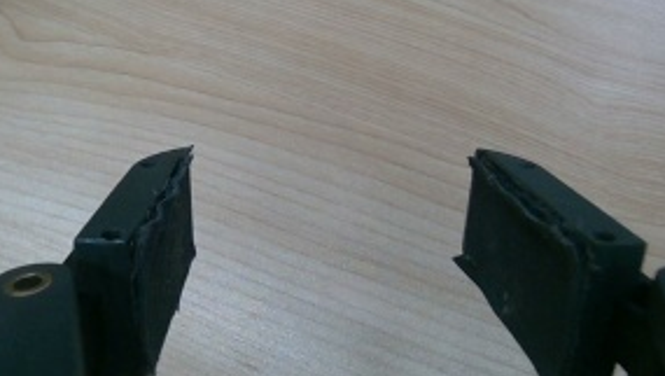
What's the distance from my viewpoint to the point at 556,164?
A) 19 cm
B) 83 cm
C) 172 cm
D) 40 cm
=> A) 19 cm
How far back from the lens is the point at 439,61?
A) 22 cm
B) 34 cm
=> A) 22 cm
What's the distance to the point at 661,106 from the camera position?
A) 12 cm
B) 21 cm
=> B) 21 cm
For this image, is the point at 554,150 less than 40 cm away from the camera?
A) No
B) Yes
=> B) Yes
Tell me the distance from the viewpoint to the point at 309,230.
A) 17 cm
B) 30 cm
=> A) 17 cm
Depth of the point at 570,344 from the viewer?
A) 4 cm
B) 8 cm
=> B) 8 cm
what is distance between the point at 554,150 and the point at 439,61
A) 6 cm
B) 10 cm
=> A) 6 cm
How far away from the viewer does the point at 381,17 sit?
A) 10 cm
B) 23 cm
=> B) 23 cm
